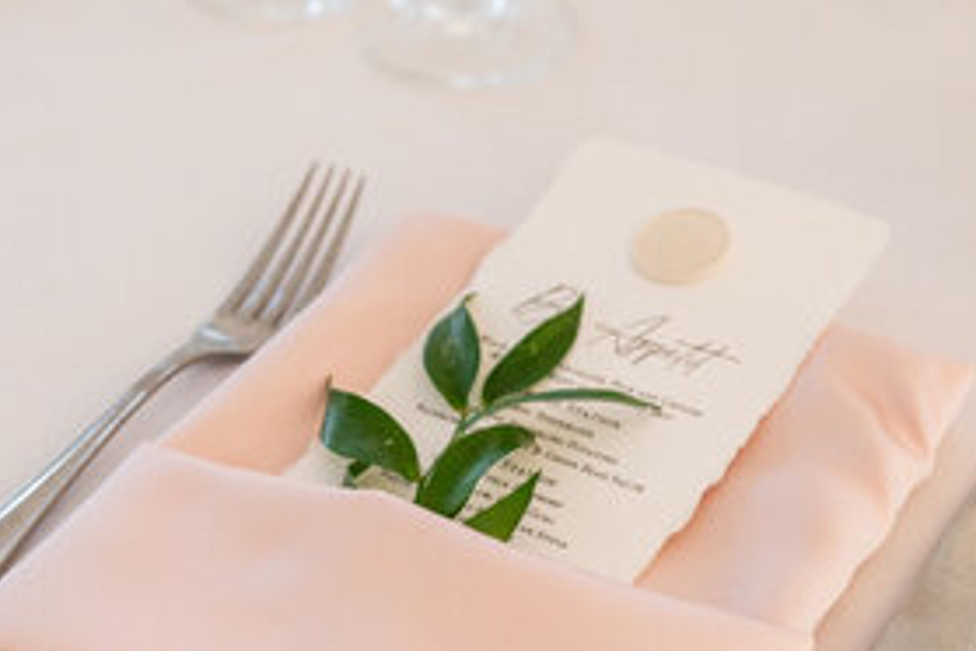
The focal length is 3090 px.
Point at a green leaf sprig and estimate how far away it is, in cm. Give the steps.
Pixel: (474, 418)
Edge pixels: (344, 481), (578, 334)
Size in pixels = √((578 - 344)² + (481 - 334)²) = 276 px
Physical size ≈ 6.3 cm
Depth = focal length × physical size / size in pixels = 3090 × 6.3 / 276 = 70.5 cm
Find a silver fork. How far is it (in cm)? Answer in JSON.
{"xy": [36, 498], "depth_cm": 71.8}
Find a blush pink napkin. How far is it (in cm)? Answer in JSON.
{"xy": [453, 617], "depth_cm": 64.9}
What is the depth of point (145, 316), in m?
0.788
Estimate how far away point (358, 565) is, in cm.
66.1
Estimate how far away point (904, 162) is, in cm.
81.4
